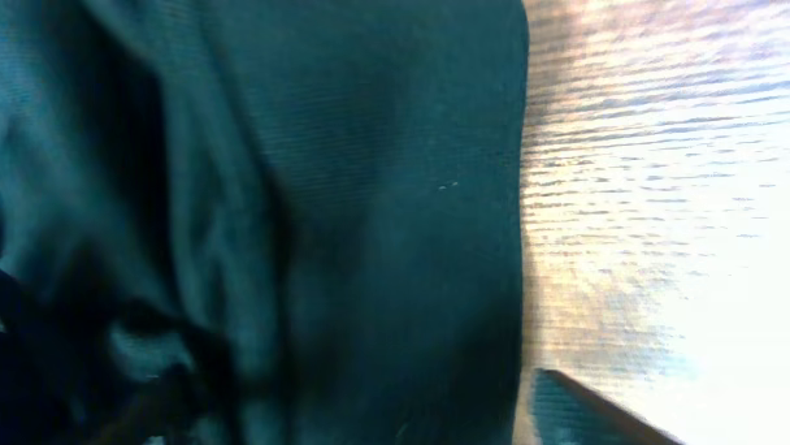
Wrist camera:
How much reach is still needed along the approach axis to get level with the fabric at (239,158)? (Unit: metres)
~0.041 m
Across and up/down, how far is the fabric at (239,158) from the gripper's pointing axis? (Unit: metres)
left by 0.036 m, then up by 0.042 m
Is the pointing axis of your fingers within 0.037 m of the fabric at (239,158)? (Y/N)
N
